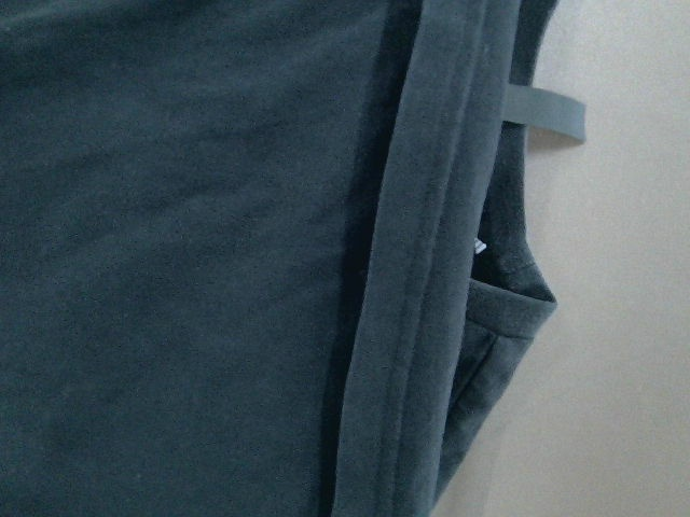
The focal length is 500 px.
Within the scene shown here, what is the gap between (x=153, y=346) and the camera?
0.592ft

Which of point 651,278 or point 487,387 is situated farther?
point 651,278

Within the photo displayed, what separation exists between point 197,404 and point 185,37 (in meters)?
0.137

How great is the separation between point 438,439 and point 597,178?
0.418 feet

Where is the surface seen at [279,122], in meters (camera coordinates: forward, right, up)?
(0.189, -0.025, 0.051)

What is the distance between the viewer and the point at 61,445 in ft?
0.573

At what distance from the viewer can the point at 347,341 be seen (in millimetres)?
190

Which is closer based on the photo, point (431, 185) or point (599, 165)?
point (431, 185)

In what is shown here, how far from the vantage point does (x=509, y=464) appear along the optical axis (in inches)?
7.81

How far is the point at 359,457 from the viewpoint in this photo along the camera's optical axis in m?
0.178

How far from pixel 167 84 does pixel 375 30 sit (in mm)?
82

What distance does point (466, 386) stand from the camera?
0.190 meters

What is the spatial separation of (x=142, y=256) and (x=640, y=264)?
20.0cm

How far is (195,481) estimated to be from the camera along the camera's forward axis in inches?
7.04

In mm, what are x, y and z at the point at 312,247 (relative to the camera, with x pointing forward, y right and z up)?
(188, -13, 4)

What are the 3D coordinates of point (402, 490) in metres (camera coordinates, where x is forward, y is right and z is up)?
(0.174, 0.020, -0.082)

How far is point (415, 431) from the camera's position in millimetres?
174

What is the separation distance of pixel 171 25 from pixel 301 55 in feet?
0.163

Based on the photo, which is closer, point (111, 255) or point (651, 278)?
point (111, 255)

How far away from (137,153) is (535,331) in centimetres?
16.3

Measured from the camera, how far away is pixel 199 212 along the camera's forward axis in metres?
0.185
